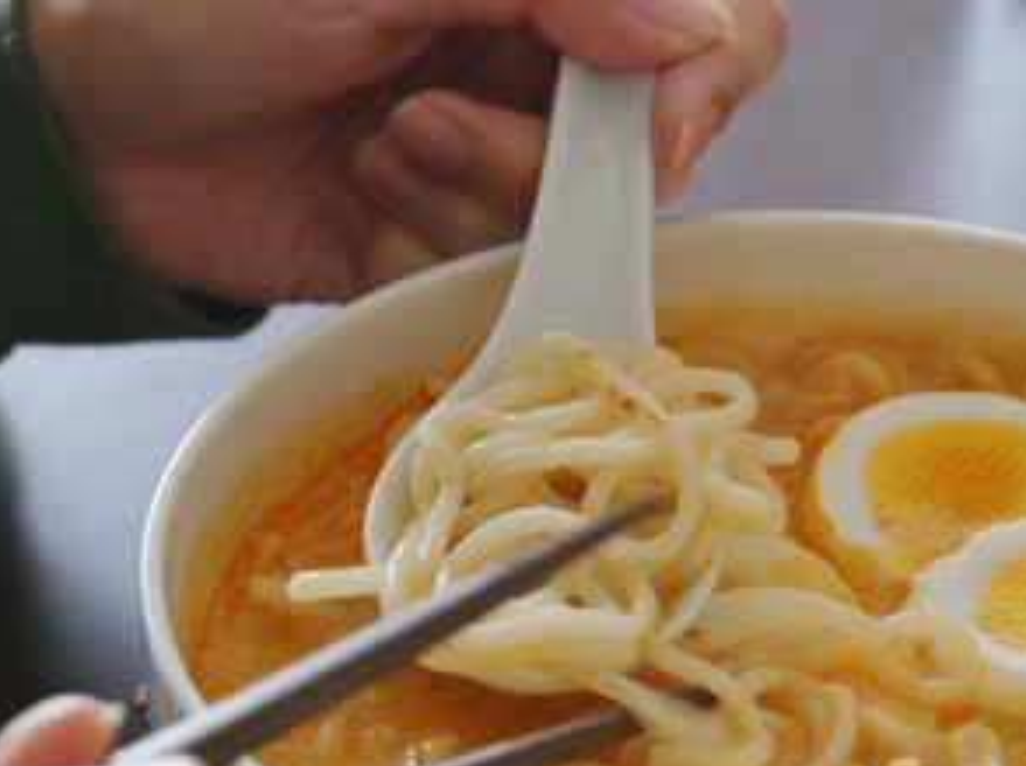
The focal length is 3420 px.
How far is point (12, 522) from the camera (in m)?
0.654
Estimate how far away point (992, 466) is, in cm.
64.2
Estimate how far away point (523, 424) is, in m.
0.596
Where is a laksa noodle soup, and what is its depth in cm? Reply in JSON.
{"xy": [849, 631], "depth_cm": 58.2}
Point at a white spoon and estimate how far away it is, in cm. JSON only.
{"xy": [565, 253], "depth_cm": 62.4}
